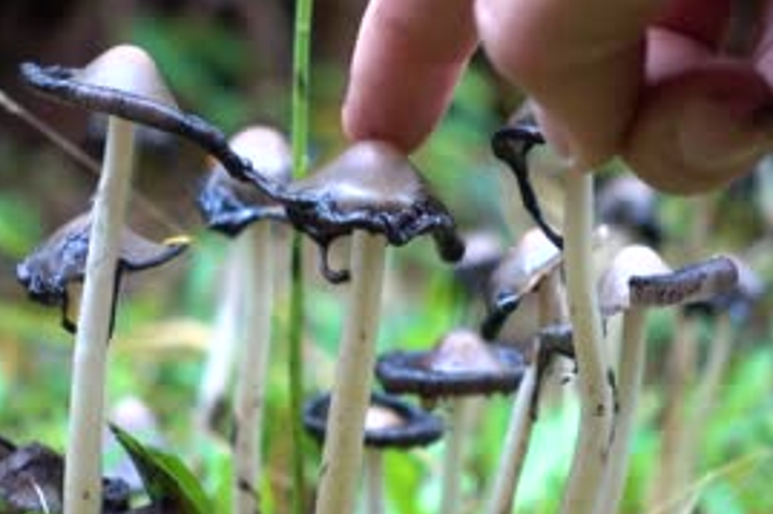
| the black mushroom cap seen at (369,202) / the white mushroom stem seen at (251,397) distance | 8.9 cm |
| estimated depth of the white mushroom stem seen at (251,397) | 43.4 cm |
| the black mushroom cap seen at (369,202) observed depth | 35.6 cm |
| estimated depth of the drooping mushroom cap seen at (15,480) | 38.6 cm |
| farther one between the small mushroom seen at (248,317) and the surface at (311,199) | The small mushroom seen at (248,317) |
| depth offset the surface at (446,53) relative to the surface at (645,139) | 4.8 cm |
| distance from camera to the surface at (334,196) | 35.7 cm |
